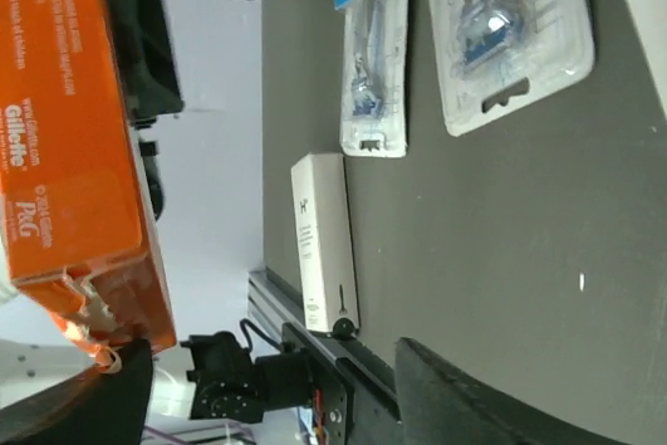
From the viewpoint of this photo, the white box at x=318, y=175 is 450 mm away.
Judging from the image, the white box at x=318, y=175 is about 167 mm long.
